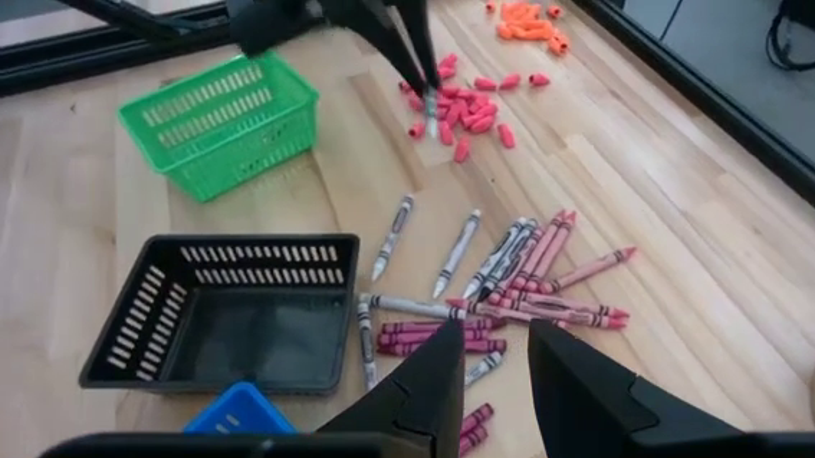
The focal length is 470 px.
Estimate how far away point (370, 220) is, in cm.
40.7
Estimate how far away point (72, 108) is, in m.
0.51
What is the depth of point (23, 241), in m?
0.40
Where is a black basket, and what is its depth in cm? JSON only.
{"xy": [229, 313], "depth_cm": 35.5}
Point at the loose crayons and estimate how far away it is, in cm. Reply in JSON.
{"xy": [489, 287], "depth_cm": 36.1}
